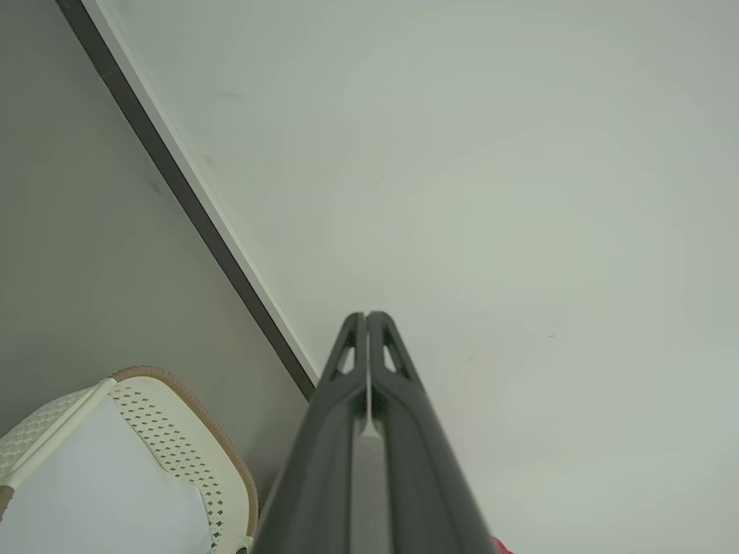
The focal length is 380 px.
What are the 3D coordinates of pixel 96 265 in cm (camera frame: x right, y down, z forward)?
(-38.7, -1.8, 52.0)

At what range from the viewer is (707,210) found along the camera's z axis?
59.9 cm

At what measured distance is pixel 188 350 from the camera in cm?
64.1

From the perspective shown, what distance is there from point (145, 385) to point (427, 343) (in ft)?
1.813

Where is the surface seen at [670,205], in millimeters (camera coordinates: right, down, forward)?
(481, -114, 604)

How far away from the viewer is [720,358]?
0.730m

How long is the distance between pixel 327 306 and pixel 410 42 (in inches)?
19.38

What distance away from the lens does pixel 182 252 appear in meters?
0.685

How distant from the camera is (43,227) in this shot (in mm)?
463

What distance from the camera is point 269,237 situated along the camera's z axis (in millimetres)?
729

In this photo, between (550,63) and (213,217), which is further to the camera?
(213,217)

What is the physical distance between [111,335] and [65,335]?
63mm

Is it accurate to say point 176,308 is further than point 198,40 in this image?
Yes

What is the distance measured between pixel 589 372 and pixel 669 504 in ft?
1.870

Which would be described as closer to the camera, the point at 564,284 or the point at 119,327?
the point at 119,327

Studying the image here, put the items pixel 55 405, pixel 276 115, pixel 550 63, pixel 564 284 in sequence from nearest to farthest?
pixel 55 405, pixel 550 63, pixel 276 115, pixel 564 284

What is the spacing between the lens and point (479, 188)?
0.629 m

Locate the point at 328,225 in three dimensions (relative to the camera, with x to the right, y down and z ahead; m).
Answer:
(-0.075, -0.096, 0.698)

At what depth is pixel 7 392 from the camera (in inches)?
15.01

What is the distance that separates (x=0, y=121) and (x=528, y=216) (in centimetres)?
75.7

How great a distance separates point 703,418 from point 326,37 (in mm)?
1070

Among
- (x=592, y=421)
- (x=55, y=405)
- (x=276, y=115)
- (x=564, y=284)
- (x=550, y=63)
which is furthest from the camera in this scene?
(x=592, y=421)

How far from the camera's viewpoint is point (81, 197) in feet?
1.718
